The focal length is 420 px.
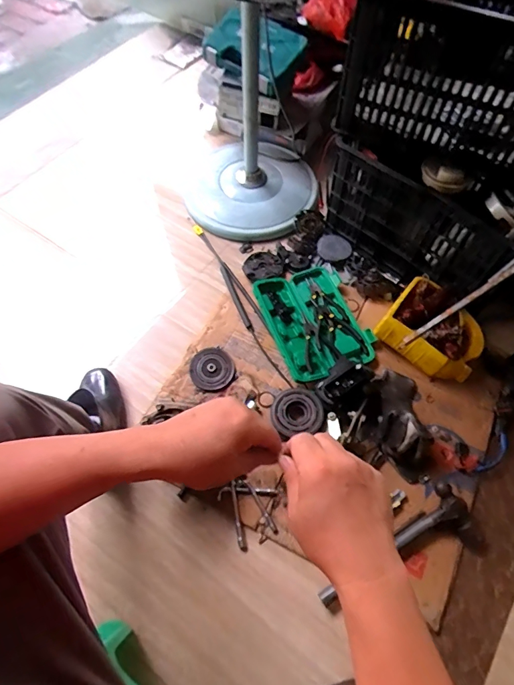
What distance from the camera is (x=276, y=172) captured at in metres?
1.25

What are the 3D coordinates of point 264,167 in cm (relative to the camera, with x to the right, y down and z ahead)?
(2.2, -50.9, 121.5)

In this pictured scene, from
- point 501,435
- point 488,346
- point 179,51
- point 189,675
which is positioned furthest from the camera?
point 179,51

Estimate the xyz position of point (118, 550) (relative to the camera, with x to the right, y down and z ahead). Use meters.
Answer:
(-0.270, 0.406, 0.817)

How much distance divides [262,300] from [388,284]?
0.32 metres

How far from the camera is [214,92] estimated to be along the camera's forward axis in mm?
1346

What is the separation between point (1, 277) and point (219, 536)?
918mm

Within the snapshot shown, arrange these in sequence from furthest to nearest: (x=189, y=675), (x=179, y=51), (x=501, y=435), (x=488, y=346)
(x=179, y=51) > (x=488, y=346) > (x=501, y=435) > (x=189, y=675)

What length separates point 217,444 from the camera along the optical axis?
35.5 cm

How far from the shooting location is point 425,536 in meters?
0.80

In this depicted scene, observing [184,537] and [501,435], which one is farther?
[501,435]

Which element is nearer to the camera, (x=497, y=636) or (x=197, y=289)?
(x=497, y=636)

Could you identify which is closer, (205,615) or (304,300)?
(205,615)

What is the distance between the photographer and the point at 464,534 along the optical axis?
0.80 metres

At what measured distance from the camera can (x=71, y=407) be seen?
66.9 cm

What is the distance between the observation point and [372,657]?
282 millimetres

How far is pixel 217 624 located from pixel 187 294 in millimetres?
728

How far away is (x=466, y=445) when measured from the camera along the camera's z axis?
889mm

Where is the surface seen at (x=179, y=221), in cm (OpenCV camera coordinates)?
(-22.3, -34.8, 120.2)

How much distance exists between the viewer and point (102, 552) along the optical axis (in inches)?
32.30

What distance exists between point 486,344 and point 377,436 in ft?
1.27

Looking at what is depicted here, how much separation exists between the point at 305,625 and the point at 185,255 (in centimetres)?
89.6

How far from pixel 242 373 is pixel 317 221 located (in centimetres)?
52.5
